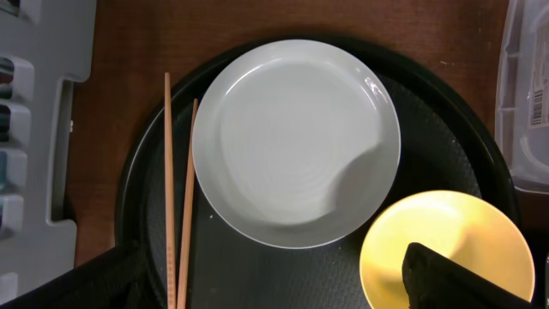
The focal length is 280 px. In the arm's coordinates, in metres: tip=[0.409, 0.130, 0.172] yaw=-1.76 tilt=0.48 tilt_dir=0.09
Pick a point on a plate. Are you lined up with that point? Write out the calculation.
Plate: pixel (296, 134)
Spot straight below the gripper: (298, 196)
Gap right in the image ≈ -0.002 m
Gap up in the image ≈ 0.059 m
Image right, in the arm's axes = (cos(yaw), sin(yaw)) = (cos(-1.76), sin(-1.76)) = (-0.188, -0.982)
Image up, in the arm's axes = (-sin(yaw), cos(yaw)) = (0.982, -0.188)
Move = gap right × image right + gap up × image up = -0.002 × (-0.188, -0.982) + 0.059 × (0.982, -0.188) = (0.058, -0.009) m
New position = tip + move = (0.409, 0.130) + (0.058, -0.009) = (0.467, 0.121) m
Length of the move = √(0.058² + (-0.009)²) = 0.059 m
Lined up (within 0.02 m)? 0.059 ≥ 0.02, so no
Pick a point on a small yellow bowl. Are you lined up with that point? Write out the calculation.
Small yellow bowl: pixel (447, 220)
Spot straight below the gripper: (298, 196)
Gap right in the image ≈ 0.132 m
Gap up in the image ≈ -0.019 m
Image right, in the arm's axes = (cos(yaw), sin(yaw)) = (cos(-1.76), sin(-1.76)) = (-0.188, -0.982)
Image up, in the arm's axes = (-sin(yaw), cos(yaw)) = (0.982, -0.188)
Move = gap right × image right + gap up × image up = 0.132 × (-0.188, -0.982) + (-0.019) × (0.982, -0.188) = (-0.043, -0.126) m
New position = tip + move = (0.409, 0.130) + (-0.043, -0.126) = (0.366, 0.004) m
Length of the move = √((-0.043)² + (-0.126)²) = 0.133 m
Lined up (within 0.02 m)? 0.133 ≥ 0.02, so no
